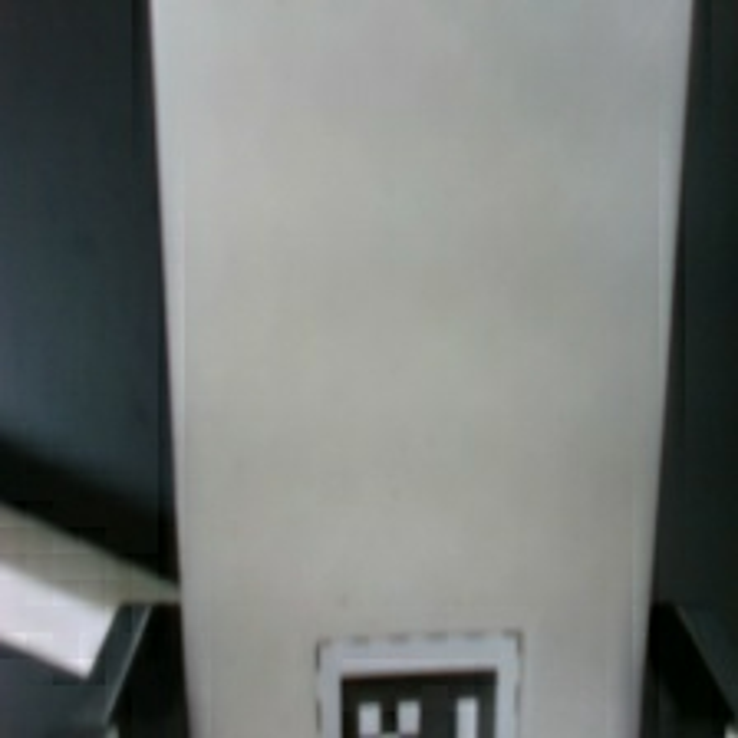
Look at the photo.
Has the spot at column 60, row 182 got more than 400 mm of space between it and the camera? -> no
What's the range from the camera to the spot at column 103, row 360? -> about 257 mm
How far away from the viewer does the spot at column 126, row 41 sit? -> about 239 mm
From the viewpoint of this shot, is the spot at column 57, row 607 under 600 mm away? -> yes
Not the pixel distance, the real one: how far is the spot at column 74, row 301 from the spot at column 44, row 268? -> about 16 mm
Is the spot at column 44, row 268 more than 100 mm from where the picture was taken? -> yes
